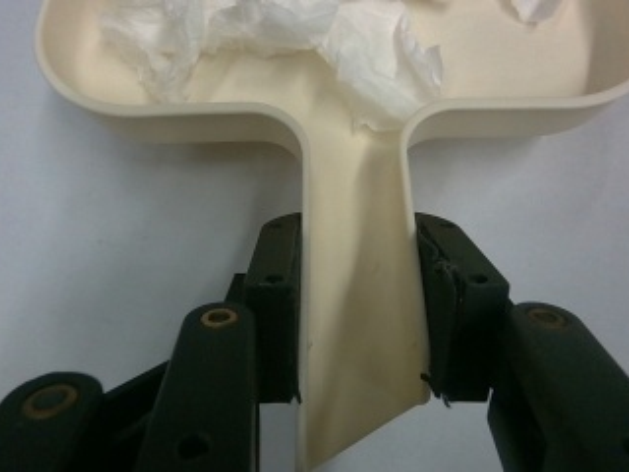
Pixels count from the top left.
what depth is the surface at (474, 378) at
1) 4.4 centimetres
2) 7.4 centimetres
2) 7.4 centimetres
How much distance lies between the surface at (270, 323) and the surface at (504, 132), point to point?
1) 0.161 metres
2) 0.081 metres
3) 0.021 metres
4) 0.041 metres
2) 0.081 metres
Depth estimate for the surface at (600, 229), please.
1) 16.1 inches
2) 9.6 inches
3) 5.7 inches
3) 5.7 inches
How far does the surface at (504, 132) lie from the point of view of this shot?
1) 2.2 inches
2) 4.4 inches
2) 4.4 inches
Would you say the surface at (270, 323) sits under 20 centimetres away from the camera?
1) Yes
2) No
1) Yes
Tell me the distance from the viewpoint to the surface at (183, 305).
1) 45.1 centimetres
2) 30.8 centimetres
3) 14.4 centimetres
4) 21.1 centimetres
3) 14.4 centimetres
